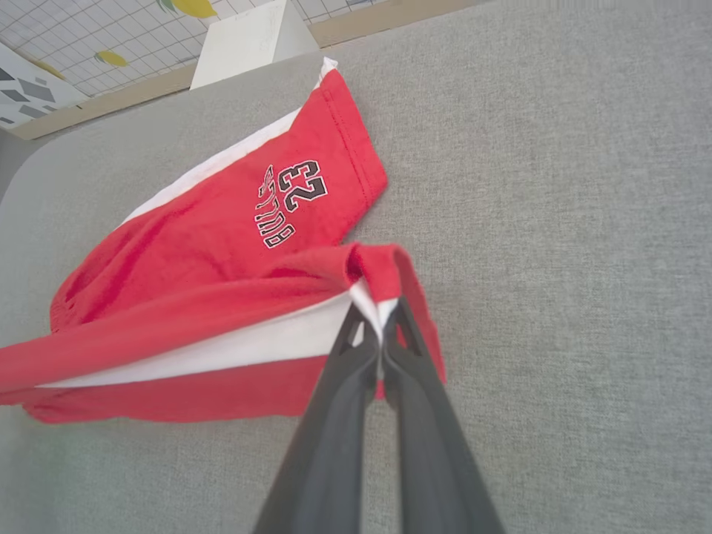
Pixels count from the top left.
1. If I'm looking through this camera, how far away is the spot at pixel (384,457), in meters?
0.195m
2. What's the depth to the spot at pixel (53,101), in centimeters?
117.4cm
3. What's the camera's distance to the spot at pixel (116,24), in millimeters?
866mm
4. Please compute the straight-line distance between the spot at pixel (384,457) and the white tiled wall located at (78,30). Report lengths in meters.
1.197m
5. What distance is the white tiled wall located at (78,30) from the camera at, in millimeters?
888mm
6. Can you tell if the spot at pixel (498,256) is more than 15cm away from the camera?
Yes
